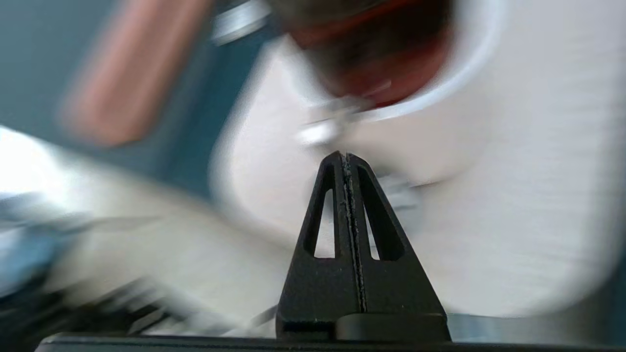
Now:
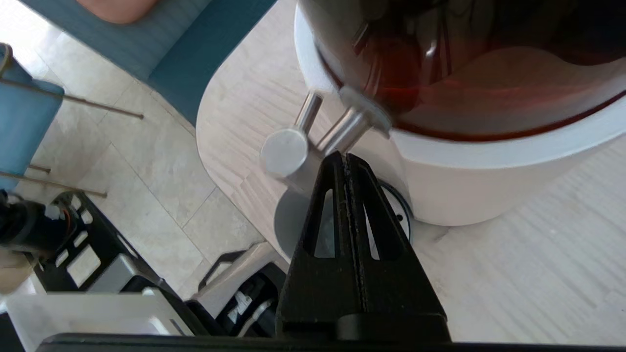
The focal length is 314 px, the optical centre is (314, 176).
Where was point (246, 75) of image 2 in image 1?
[259, 134]
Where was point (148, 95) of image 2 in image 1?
[160, 197]
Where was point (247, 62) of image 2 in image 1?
[256, 125]
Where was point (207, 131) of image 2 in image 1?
[242, 183]
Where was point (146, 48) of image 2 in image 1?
[159, 151]
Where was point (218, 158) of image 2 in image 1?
[257, 199]
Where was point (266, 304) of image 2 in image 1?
hidden
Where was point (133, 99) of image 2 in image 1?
[147, 204]
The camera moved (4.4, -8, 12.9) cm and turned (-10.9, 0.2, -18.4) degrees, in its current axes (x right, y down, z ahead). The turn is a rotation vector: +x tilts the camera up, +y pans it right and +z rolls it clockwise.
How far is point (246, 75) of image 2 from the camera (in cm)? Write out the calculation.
Same point in image 1: (259, 134)
Lens distortion: small
With the camera's turn undone = (259, 134) rotated by (10.9, -0.2, 18.4) degrees = (282, 55)
Shift in x = 282 - 246 = 36 px
Pixels from centre = 282 - 314 = -32 px
Depth = (focal length * move right - pixels from centre * move ahead) / shift = (314 * 4.4 - (-32) * 12.9) / 36 = (1381.6 - (-412.8)) / 36 = 1794.4 / 36 = 49.8 cm
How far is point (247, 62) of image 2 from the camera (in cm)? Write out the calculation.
Same point in image 1: (256, 125)
Lens distortion: small
With the camera's turn undone = (256, 125) rotated by (10.9, -0.2, 18.4) degrees = (282, 45)
Shift in x = 282 - 247 = 35 px
Pixels from centre = 282 - 314 = -32 px
Depth = (focal length * move right - pixels from centre * move ahead) / shift = (314 * 4.4 - (-32) * 12.9) / 35 = (1381.6 - (-412.8)) / 35 = 1794.4 / 35 = 51.3 cm
